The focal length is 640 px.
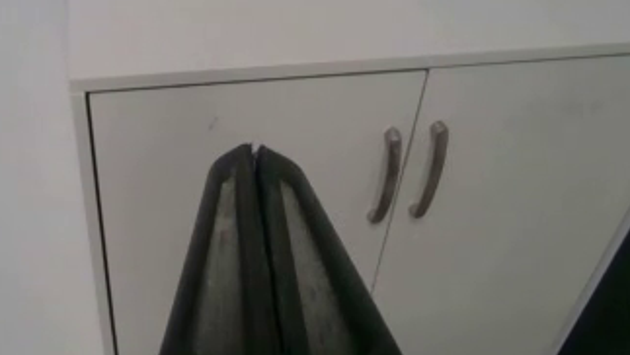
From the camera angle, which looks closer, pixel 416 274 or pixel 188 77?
pixel 188 77

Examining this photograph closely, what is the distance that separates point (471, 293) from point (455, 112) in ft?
0.774

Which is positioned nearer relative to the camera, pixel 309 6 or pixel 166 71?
pixel 166 71

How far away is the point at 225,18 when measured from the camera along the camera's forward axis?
0.486 meters

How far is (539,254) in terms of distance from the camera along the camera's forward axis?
674 mm

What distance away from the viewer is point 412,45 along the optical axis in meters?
0.485

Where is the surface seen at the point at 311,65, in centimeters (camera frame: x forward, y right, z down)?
(44.5, -0.4, -7.7)

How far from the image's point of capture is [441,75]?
496 mm

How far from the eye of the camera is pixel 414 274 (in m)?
0.632

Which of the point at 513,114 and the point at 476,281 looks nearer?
the point at 513,114

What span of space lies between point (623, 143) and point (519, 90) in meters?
0.141

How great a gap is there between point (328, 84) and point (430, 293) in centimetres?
28.8

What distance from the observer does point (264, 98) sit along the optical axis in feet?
1.467

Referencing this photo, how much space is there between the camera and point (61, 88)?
0.699m

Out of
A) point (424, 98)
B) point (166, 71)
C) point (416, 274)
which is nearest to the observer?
point (166, 71)

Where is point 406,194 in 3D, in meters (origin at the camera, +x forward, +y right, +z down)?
(0.562, 0.075, 0.014)

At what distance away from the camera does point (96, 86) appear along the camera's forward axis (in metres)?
0.389

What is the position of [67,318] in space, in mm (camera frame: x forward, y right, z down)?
(919, -378, 217)

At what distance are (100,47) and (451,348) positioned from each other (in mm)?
512

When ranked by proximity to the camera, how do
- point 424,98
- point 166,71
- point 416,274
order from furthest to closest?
point 416,274
point 424,98
point 166,71

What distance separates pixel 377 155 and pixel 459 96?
0.247 feet

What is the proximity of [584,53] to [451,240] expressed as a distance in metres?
0.194

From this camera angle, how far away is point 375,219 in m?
0.560
